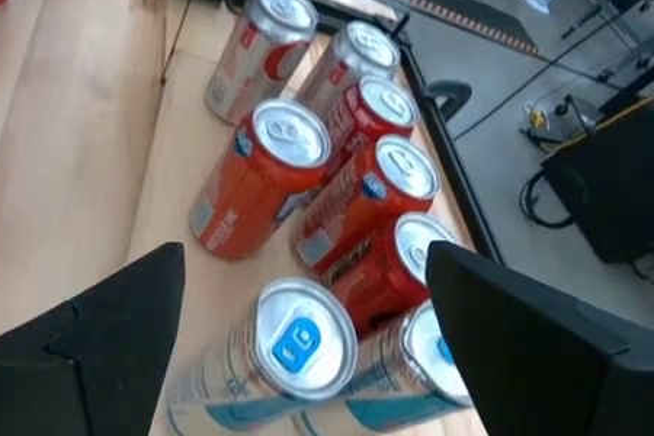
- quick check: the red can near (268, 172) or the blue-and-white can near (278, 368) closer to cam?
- The blue-and-white can.
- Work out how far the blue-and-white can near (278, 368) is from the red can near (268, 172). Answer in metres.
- Roughly 0.125 m.
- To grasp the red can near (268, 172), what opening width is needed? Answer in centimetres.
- Roughly 5.9 cm.
